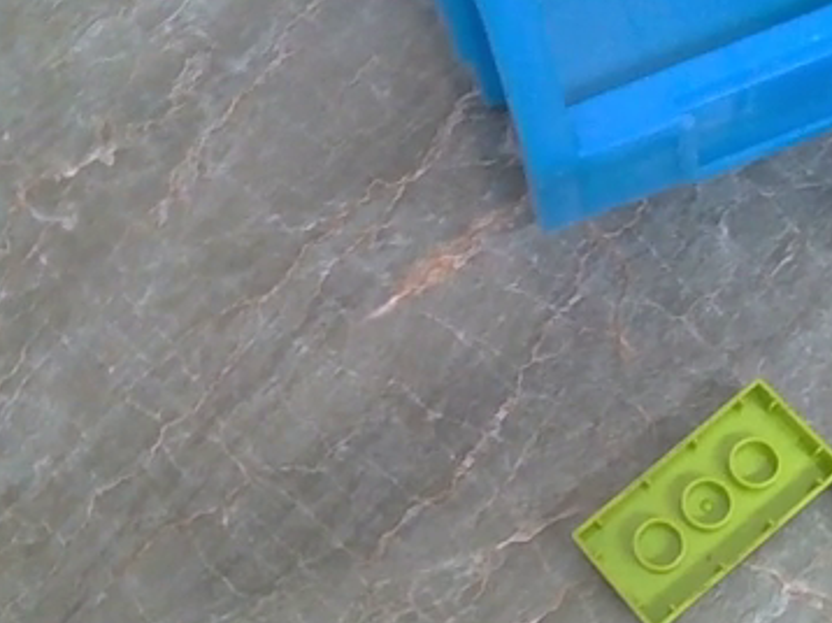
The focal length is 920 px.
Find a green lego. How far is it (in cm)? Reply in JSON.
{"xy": [754, 463], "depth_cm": 23.5}
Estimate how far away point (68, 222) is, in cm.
29.9
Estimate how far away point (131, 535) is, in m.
0.26
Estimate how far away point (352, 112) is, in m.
0.30
